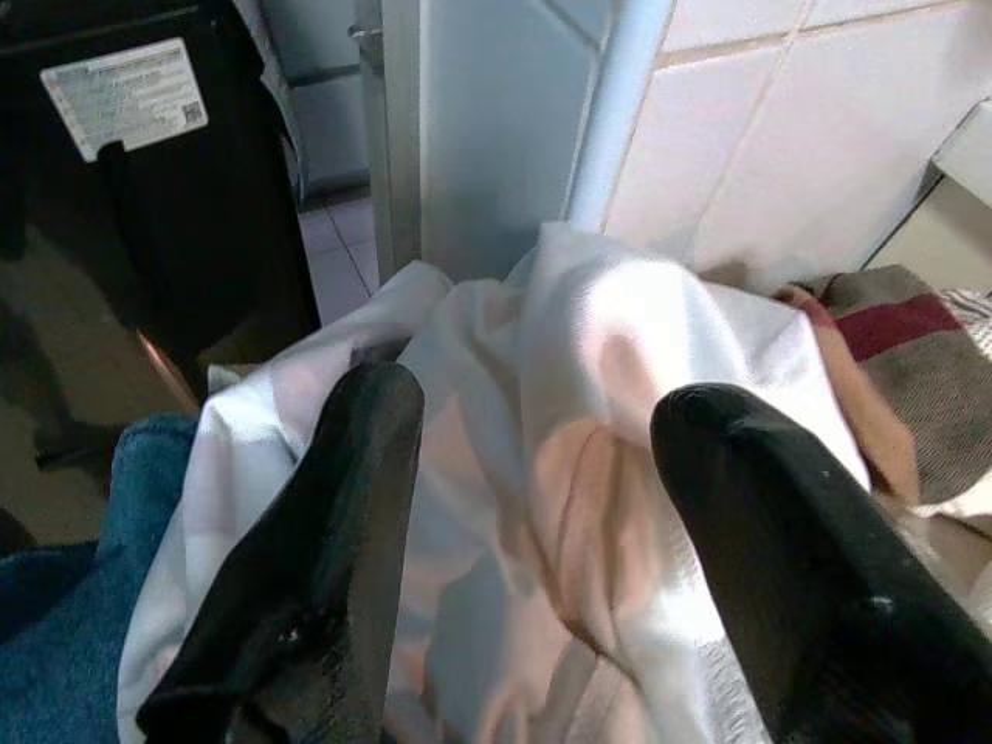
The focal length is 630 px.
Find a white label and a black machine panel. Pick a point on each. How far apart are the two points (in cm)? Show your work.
White label: pixel (124, 96), depth: about 33.0 cm
Black machine panel: pixel (148, 296), depth: about 46.3 cm
Gap in the image plane: about 11.0 cm
Depth gap = 46.3 - 33.0 = 13.3 cm
Distance = sqrt(gap in the image plane^2 + depth gap^2) = sqrt(11.0^2 + 13.3^2) = 17.3 cm
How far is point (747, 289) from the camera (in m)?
0.300
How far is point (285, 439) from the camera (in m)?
0.184
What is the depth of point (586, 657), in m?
0.129
